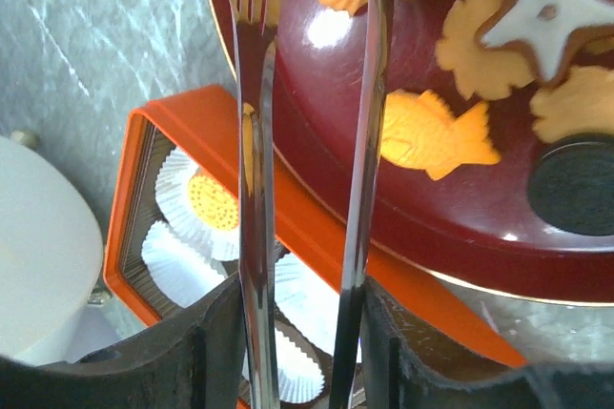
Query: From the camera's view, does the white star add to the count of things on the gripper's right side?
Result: yes
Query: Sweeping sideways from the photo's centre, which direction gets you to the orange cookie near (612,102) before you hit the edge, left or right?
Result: right
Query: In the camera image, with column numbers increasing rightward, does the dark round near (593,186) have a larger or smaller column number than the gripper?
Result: larger
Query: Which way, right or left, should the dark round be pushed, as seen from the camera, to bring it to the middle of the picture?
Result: left
